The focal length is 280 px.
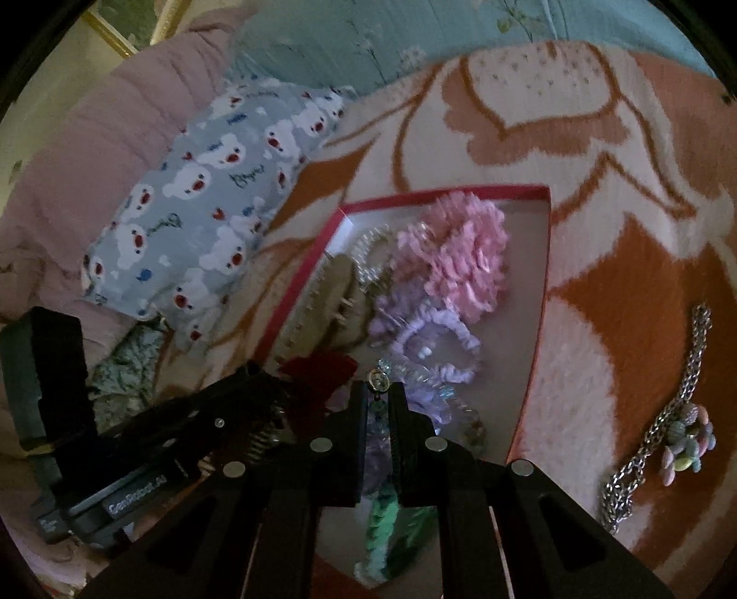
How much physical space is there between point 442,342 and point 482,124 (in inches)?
10.48

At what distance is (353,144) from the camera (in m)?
0.39

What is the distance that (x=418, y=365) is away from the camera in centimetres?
15.9

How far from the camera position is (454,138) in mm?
272

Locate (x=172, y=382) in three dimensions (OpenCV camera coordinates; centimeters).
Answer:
(-33.2, 10.6, 37.7)

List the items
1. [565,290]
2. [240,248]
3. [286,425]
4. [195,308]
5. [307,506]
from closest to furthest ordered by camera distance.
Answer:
[307,506], [565,290], [286,425], [195,308], [240,248]

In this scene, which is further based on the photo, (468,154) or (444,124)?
(444,124)

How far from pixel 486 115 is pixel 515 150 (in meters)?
0.08

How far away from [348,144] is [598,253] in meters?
0.39

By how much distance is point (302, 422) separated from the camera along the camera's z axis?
0.18 m

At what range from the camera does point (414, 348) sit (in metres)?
0.17

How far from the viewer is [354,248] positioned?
268mm

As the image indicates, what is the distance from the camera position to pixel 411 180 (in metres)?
0.29

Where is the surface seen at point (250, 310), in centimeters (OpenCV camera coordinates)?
(-15.2, -0.9, 33.3)

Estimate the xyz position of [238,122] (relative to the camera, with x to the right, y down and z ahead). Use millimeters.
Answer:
(-215, -311, 339)

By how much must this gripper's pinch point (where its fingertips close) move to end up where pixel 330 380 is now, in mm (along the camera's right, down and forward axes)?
(-27, 3, 44)

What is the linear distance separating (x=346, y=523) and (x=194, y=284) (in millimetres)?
354

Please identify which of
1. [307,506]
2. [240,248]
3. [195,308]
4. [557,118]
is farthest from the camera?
[240,248]

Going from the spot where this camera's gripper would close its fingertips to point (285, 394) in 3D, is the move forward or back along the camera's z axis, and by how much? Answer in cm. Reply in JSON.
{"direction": "forward", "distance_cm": 4.8}

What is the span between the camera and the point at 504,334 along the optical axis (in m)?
0.15

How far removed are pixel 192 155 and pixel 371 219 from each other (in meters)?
0.32

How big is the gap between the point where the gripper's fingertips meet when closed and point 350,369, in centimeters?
4.6

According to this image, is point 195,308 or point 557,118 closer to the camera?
point 557,118

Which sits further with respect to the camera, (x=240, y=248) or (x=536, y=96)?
(x=240, y=248)

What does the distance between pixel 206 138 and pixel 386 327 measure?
1.370 ft

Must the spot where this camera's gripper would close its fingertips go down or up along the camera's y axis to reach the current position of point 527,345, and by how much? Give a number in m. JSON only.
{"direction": "up", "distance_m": 0.021}

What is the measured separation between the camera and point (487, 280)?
0.512 ft
